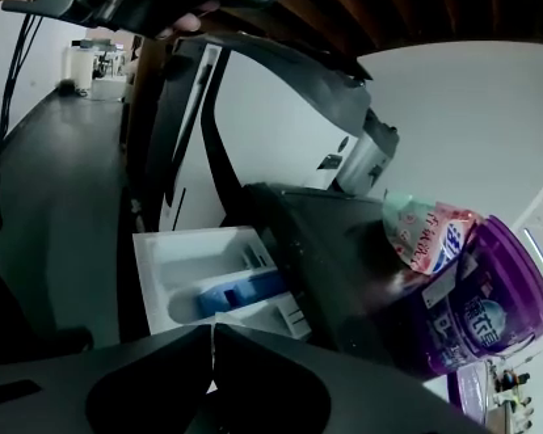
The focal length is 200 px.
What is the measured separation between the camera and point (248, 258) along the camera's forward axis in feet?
0.949

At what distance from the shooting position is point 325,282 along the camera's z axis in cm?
20.2

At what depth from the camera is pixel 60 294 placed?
0.545 meters

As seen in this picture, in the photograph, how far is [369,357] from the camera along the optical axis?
0.551 feet

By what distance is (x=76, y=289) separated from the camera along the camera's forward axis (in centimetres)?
61.2

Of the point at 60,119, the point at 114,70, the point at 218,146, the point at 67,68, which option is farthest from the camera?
the point at 114,70

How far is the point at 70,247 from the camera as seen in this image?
712mm

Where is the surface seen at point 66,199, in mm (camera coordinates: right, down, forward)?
(-1347, -143, 867)

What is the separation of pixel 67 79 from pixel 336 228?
4.464m

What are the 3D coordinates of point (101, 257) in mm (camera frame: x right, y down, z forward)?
(-902, 219, 795)

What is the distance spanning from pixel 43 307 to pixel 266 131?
116.6 centimetres

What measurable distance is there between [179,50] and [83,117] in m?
2.379

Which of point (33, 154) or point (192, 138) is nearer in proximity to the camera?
point (192, 138)

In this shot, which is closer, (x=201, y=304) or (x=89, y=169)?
(x=201, y=304)

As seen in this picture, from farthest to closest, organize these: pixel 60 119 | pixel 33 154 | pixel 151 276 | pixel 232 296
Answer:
pixel 60 119
pixel 33 154
pixel 232 296
pixel 151 276

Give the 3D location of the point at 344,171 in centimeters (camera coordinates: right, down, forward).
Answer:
(39.1, -24.1, 107.1)

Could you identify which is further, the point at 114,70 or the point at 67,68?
the point at 114,70

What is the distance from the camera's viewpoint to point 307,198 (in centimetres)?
32.8

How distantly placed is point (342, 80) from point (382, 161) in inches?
31.87

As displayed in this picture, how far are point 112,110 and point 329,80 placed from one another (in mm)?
3022

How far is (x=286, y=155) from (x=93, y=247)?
3.630 feet

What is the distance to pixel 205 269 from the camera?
0.792ft

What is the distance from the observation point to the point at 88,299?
2.040 feet
